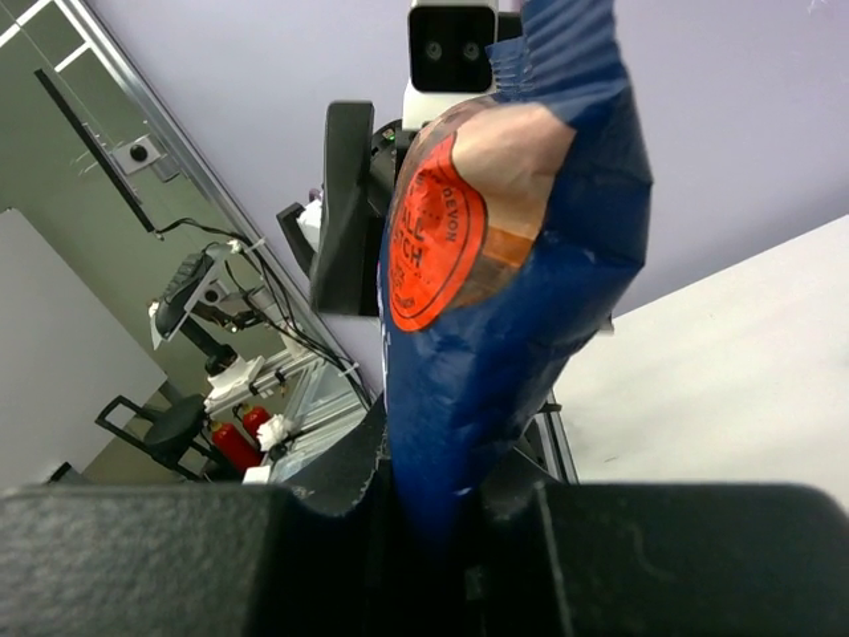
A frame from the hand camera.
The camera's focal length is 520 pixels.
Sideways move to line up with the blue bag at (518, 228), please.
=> It comes to 1.2 centimeters to the right.
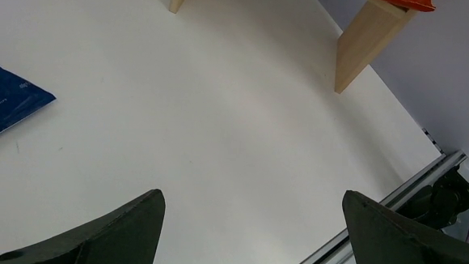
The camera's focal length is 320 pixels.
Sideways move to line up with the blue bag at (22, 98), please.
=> It comes to 30.0 centimeters to the left.
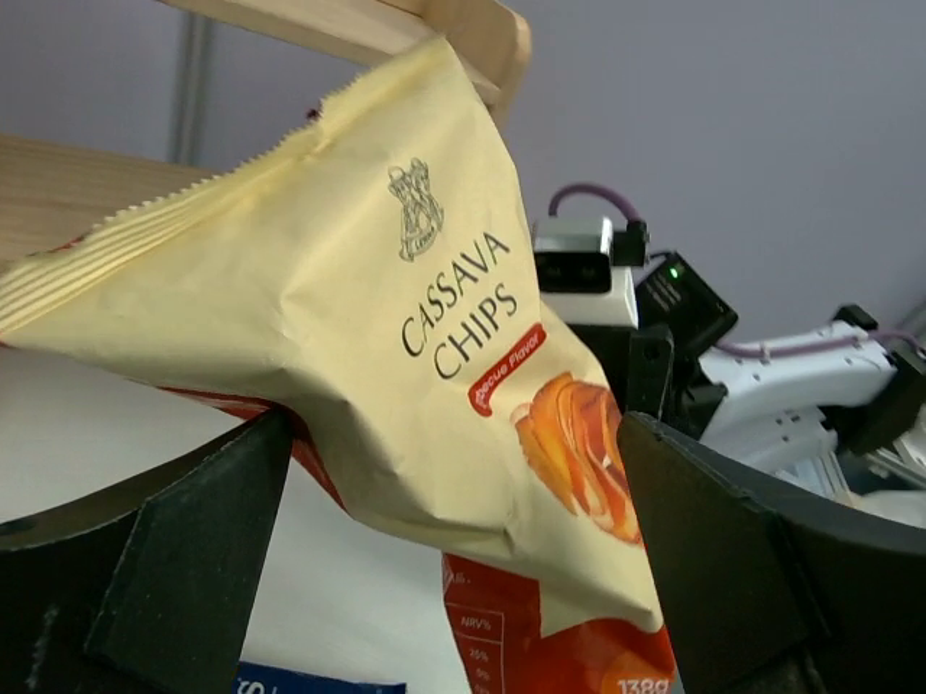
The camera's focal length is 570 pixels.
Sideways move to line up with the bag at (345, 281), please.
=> It comes to 2.5 centimeters to the left.
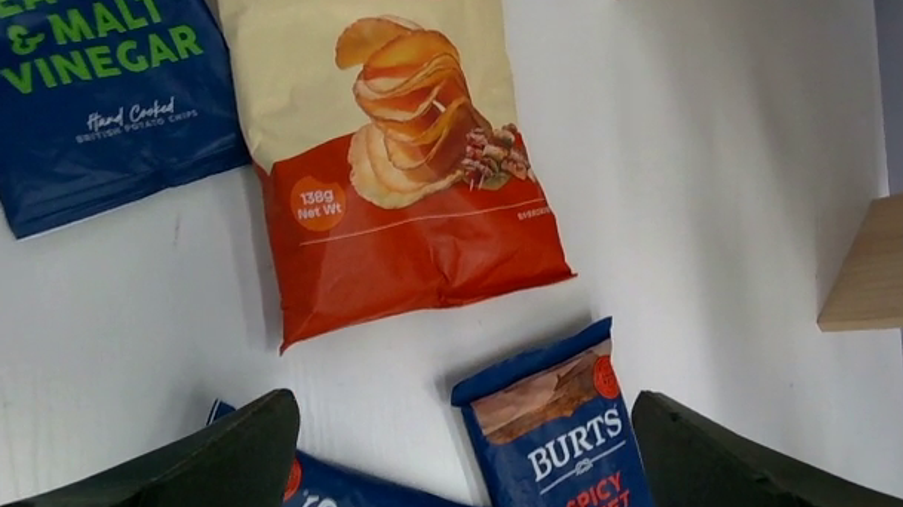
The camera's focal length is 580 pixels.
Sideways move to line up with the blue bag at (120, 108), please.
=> It comes to 16.0 centimeters to the left.
